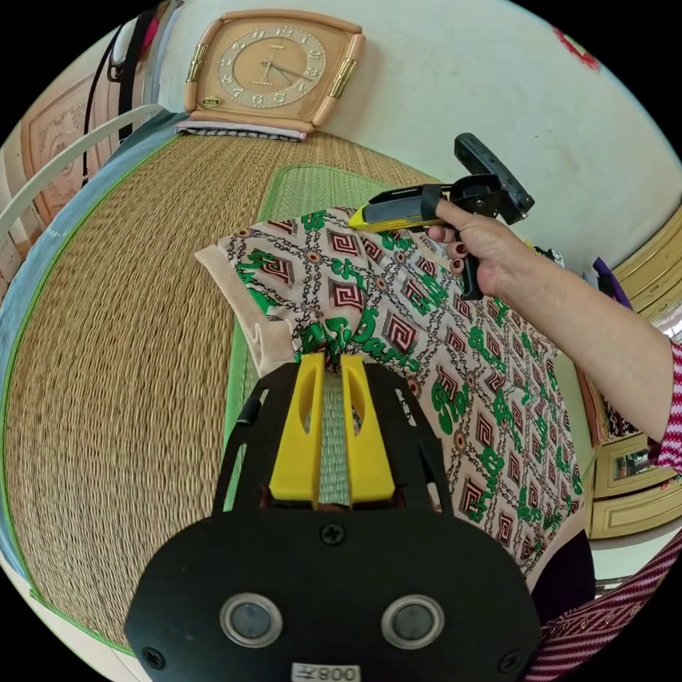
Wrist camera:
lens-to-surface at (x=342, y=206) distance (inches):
14.2
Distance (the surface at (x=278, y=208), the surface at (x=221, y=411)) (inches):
11.4
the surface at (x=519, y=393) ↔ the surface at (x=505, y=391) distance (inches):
2.3
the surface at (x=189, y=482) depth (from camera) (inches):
5.1
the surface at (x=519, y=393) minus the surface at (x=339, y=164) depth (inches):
-4.1
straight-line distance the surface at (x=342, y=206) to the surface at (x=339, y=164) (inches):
7.6
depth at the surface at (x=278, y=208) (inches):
11.8
